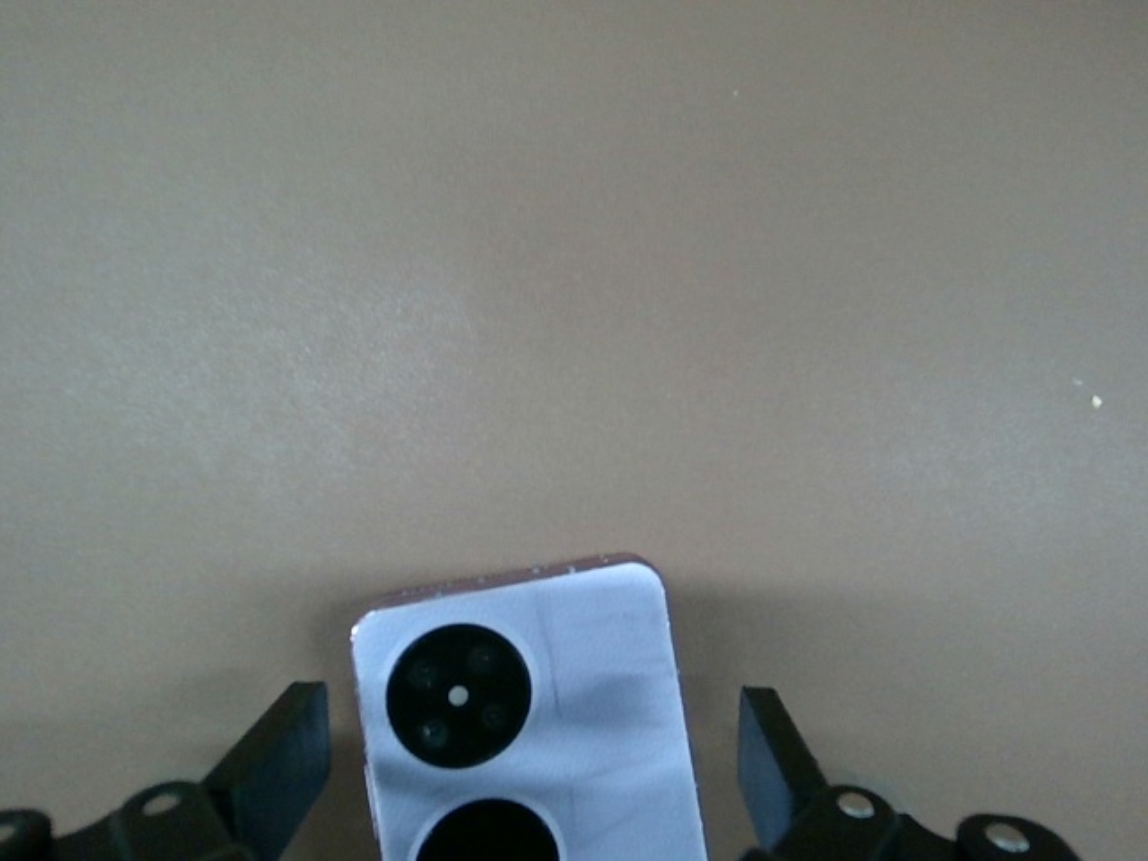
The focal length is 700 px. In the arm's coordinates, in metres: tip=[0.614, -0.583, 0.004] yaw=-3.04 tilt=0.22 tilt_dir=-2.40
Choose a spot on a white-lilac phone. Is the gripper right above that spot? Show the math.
White-lilac phone: pixel (524, 721)
Going straight down, the gripper lands at: (536, 701)
Offset right in the image ~ -0.005 m
Offset up in the image ~ 0.004 m
Image right, in the arm's axes = (cos(yaw), sin(yaw)) = (cos(-3.04), sin(-3.04)) = (-0.995, -0.101)
Image up, in the arm's axes = (-sin(yaw), cos(yaw)) = (0.101, -0.995)
Move = offset right * image right + offset up * image up = -0.005 * (-0.995, -0.101) + 0.004 * (0.101, -0.995) = (0.005, -0.003) m
Goal = tip + move = (0.614, -0.583) + (0.005, -0.003) = (0.619, -0.586) m
Length of the move = sqrt(0.005**2 + (-0.003)**2) = 0.006 m
Lined up (within 0.02 m)? 0.006 < 0.02, so yes
